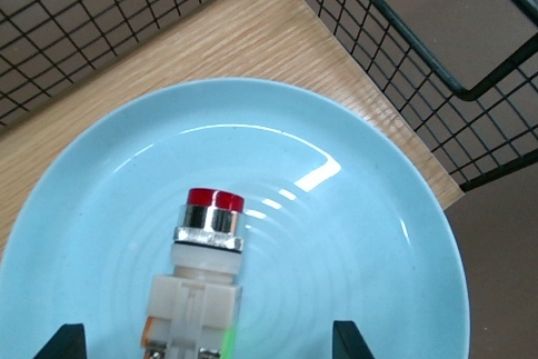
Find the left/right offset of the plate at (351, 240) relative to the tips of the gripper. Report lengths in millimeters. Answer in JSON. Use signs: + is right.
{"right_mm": 60}
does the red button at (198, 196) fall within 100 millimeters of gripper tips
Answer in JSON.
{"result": true}
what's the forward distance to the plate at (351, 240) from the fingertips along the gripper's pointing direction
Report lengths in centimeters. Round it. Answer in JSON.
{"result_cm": 3}
